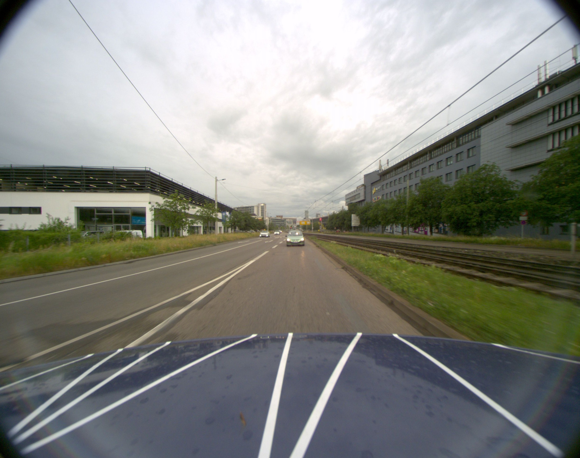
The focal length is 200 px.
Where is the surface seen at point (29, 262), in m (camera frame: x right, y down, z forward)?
(-11.28, 1.33, 8.76)

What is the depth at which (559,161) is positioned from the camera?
1729cm

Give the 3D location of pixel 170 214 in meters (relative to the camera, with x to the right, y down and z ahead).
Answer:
(-13.89, -1.90, 23.51)

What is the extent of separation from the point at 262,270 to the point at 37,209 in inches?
2022

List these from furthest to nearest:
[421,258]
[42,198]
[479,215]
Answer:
[42,198]
[479,215]
[421,258]

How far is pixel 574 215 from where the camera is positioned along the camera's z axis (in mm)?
16051

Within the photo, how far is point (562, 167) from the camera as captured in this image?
59.0 ft

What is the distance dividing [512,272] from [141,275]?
14171mm

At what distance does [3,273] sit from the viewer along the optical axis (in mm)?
8023

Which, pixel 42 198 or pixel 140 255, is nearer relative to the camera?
pixel 140 255

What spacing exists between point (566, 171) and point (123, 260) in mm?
34565

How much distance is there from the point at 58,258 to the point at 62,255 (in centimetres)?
129

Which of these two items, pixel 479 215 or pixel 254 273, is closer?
pixel 254 273

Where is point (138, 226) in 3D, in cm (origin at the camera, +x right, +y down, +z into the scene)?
(-4519, -149, 6021)

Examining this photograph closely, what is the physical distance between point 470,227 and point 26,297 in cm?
3680

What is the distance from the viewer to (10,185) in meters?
37.7

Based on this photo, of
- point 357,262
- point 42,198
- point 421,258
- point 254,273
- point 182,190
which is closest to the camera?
point 357,262

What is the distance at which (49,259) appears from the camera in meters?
9.42

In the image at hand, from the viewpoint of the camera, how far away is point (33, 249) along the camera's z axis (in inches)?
556

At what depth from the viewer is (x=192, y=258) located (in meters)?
13.7

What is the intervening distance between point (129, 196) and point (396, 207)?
5067 cm

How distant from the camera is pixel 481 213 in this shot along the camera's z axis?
2453 centimetres
